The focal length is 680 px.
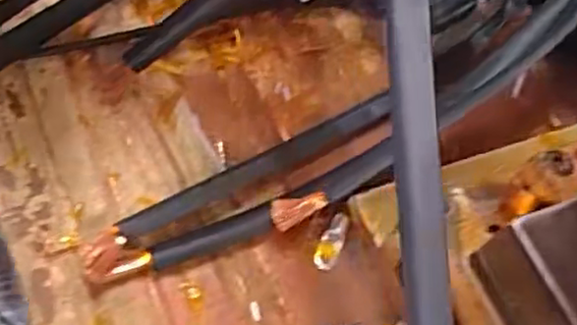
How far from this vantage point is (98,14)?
17.41 inches

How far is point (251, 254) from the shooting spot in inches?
15.16

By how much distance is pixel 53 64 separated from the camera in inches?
16.25

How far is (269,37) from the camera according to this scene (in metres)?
0.463

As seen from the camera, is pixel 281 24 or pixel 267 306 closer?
pixel 267 306

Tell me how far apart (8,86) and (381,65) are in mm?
246

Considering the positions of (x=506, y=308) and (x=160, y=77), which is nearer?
(x=506, y=308)

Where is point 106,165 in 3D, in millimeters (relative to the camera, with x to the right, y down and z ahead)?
(-107, 2, 391)

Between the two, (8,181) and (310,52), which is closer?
(8,181)

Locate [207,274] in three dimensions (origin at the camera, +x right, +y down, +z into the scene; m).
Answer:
(-0.045, 0.062, 0.374)

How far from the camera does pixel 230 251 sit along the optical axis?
0.382m

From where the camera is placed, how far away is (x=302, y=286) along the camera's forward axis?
38.5 centimetres

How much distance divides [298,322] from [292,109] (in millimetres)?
137

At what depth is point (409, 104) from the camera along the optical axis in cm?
27.1

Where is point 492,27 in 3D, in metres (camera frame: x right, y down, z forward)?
(0.136, -0.091, 0.467)

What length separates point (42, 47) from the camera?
409 mm

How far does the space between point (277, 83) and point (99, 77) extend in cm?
11.6

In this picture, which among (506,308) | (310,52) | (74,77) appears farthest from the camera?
(310,52)

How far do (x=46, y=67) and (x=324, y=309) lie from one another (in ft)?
0.735

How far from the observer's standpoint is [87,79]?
41.7cm

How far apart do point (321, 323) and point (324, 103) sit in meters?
0.143

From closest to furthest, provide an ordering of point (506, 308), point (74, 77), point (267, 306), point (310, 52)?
point (506, 308) < point (267, 306) < point (74, 77) < point (310, 52)

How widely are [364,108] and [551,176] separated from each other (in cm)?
12.8
